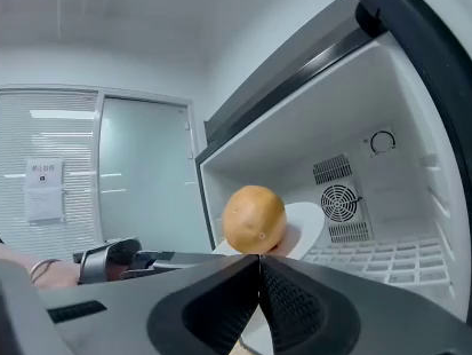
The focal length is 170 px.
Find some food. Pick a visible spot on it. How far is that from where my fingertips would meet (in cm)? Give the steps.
Where the fingertips would meet: at (248, 254), depth: about 10.7 cm
Food: at (254, 215), depth: about 15.3 cm
Forward = object depth - fingertip depth = 15.3 - 10.7 = 4.6 cm
Right of the fingertips: about 0.3 cm
Down from the fingertips: about -1.4 cm
Total distance = sqrt(forward^2 + right^2 + down^2) = sqrt(4.6^2 + 0.3^2 + (-1.4)^2) = 4.8 cm
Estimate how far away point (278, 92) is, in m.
0.21
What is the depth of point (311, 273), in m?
0.08
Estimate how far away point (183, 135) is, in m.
1.76
